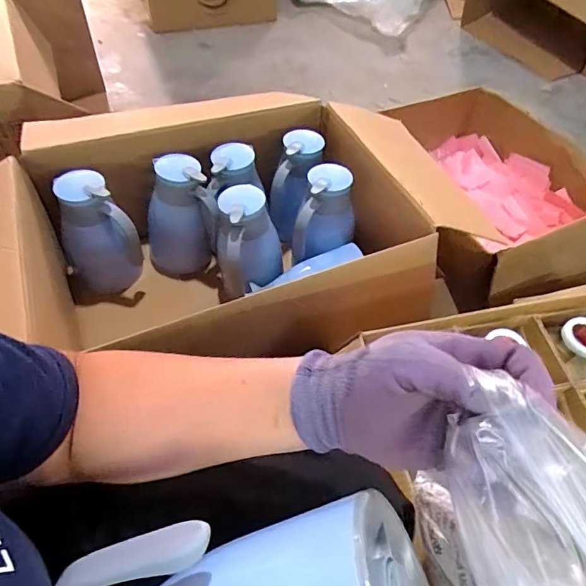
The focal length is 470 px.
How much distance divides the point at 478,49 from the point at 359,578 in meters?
2.609

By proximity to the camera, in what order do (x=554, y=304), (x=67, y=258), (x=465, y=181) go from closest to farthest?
(x=554, y=304)
(x=67, y=258)
(x=465, y=181)

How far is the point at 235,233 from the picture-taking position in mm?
873

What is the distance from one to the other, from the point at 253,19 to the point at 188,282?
5.947ft

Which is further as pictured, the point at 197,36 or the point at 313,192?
the point at 197,36

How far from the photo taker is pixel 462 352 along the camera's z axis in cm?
27.0

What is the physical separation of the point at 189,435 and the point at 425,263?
1.920 ft

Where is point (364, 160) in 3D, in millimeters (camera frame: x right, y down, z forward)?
(140, -262, 927)

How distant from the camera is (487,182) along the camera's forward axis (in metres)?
1.492

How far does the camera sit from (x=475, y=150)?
151.8 cm

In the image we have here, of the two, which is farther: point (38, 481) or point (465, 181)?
point (465, 181)

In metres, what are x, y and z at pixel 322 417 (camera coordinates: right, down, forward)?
(0.019, 0.079, 0.299)

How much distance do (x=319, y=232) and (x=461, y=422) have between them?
2.434ft

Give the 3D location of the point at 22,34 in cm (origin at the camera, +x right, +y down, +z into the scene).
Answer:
(-93.5, -89.3, 162.7)

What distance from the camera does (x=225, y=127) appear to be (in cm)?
102.6

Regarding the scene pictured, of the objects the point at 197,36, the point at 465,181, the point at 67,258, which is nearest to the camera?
the point at 67,258

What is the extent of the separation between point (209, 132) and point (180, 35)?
1340 mm

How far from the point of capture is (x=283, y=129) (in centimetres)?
105.4

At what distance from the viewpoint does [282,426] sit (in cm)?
30.9

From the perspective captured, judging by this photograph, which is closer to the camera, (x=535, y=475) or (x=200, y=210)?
(x=535, y=475)

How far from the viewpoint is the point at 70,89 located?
5.979ft

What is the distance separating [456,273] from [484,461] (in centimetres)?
89.3

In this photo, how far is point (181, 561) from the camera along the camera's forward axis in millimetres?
263
